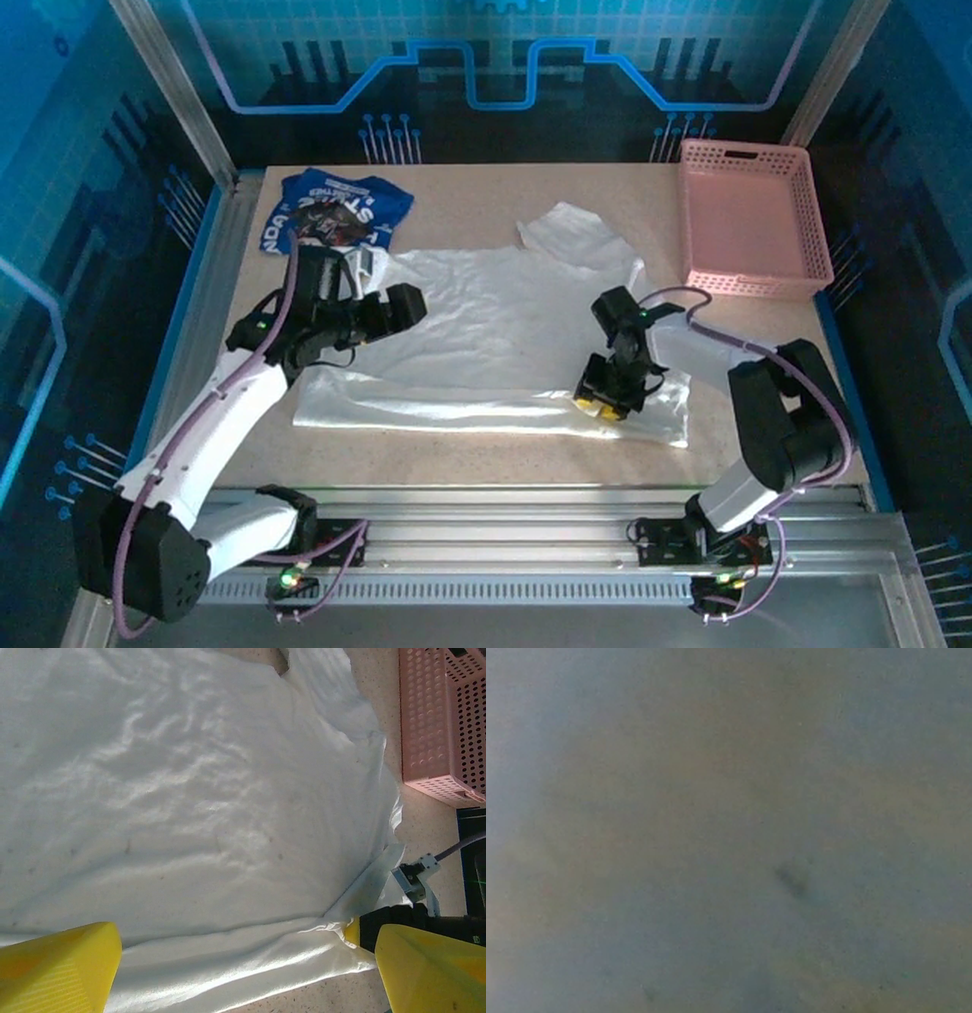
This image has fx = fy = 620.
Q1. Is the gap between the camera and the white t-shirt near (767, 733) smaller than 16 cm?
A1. yes

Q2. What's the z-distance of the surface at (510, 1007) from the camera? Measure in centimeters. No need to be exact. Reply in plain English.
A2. Seen from the camera, the surface at (510, 1007) lies at a depth of 10 cm.

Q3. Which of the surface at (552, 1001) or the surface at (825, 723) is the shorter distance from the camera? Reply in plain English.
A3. Looking at the surface at (552, 1001) and the surface at (825, 723), what sits nearer the lens is the surface at (825, 723).

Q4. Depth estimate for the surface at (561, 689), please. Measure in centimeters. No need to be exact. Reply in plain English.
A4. The range from the camera to the surface at (561, 689) is 7 cm.

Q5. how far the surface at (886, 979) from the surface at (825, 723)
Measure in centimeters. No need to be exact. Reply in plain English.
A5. The distance from the surface at (886, 979) to the surface at (825, 723) is 4 cm.

